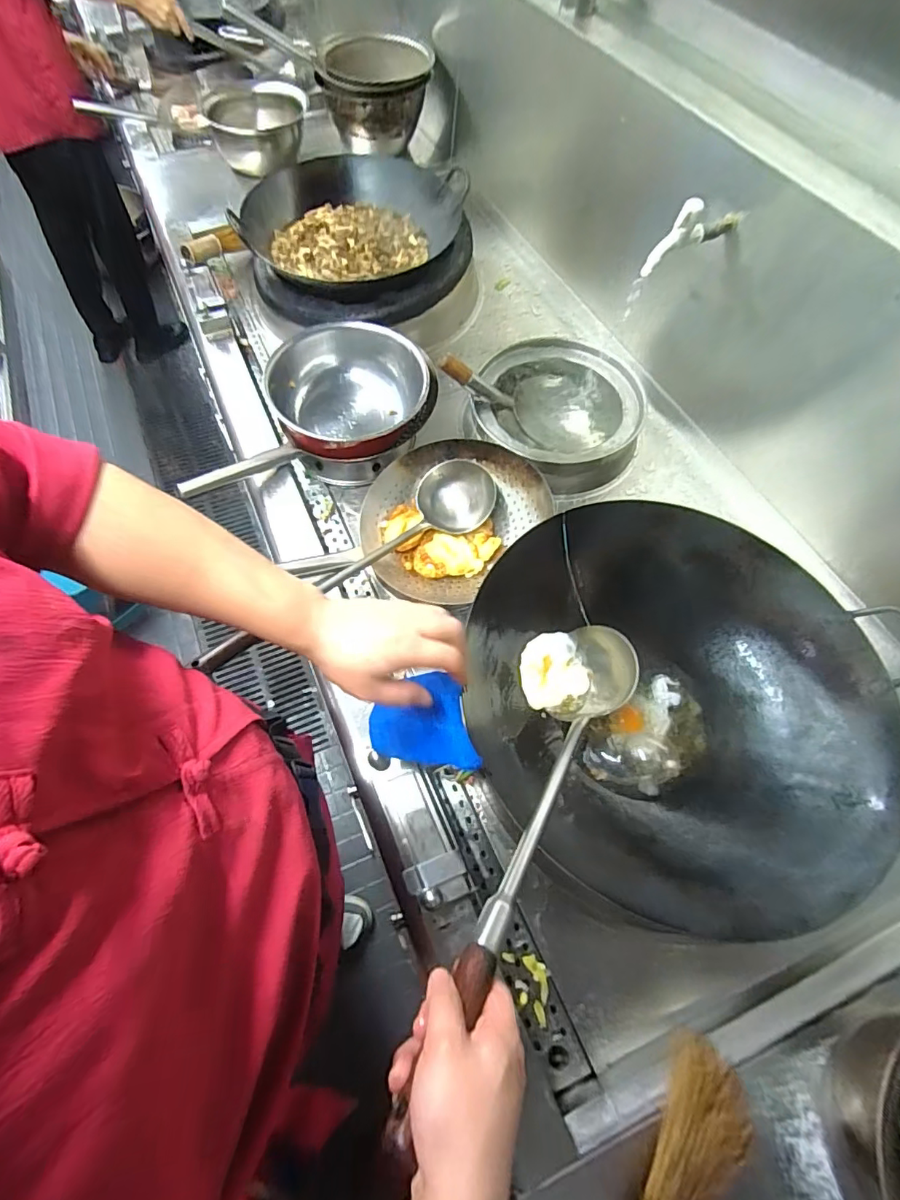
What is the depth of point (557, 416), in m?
0.941
